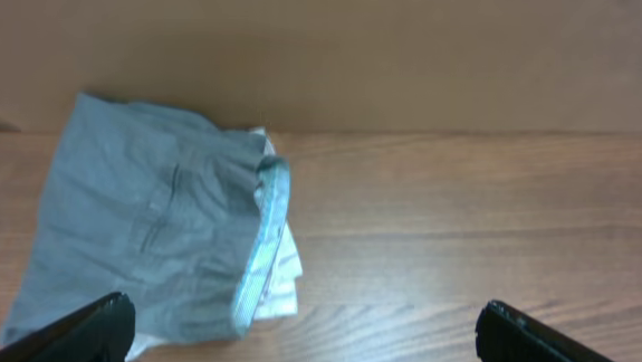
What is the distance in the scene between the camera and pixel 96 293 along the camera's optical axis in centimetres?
32.3

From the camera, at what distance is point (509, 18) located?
0.368 m

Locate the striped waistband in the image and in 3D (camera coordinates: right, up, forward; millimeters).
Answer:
[268, 229], at (-59, -54, 405)

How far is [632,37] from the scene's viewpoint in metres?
0.402

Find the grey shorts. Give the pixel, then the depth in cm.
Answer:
[151,229], 38.0 cm

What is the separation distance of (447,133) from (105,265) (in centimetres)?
48.9

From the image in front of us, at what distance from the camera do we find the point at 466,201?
51.8 centimetres

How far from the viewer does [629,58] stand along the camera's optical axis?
1.423 feet

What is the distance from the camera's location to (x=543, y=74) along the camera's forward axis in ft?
1.476

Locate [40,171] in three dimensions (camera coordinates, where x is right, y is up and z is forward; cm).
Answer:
(-39.1, 1.3, 48.8)

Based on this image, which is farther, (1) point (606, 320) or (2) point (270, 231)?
(1) point (606, 320)

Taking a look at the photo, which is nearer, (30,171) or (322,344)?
(322,344)

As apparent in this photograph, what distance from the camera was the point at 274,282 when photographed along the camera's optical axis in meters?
0.418

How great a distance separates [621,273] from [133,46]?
0.656 m

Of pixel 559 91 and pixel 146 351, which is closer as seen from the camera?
pixel 146 351

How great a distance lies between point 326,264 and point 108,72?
13.57 inches

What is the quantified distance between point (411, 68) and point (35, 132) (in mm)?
538

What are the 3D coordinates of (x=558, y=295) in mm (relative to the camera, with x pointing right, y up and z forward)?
(301, -145, 464)

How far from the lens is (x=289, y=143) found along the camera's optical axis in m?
0.540
